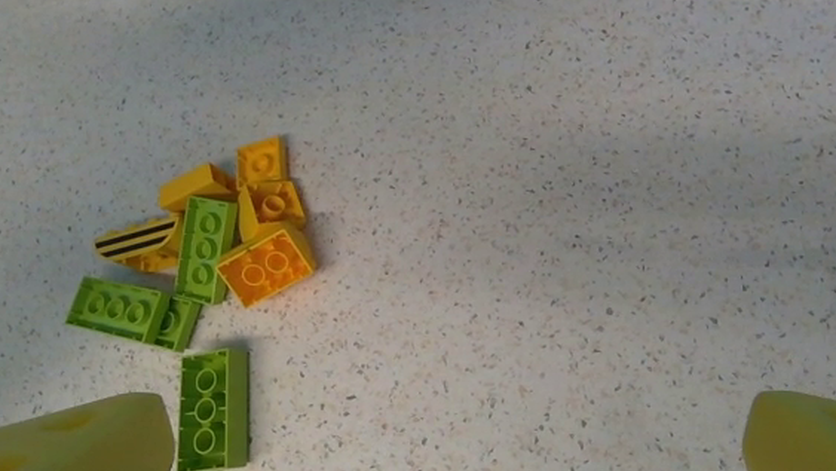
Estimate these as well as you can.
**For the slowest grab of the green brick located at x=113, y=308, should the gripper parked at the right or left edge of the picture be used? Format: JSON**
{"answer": "right"}

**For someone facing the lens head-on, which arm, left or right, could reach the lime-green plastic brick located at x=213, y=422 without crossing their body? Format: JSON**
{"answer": "right"}

